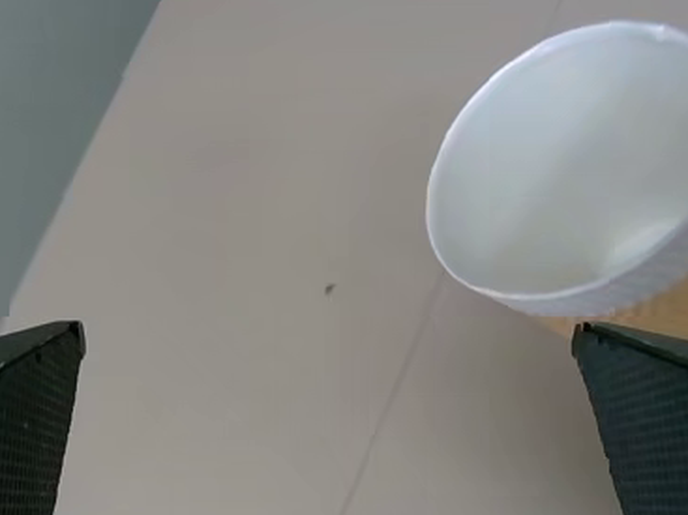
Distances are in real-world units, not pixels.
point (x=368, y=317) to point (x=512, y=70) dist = 139 millimeters
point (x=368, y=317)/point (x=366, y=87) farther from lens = Point (x=366, y=87)
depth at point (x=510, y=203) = 226 millimeters
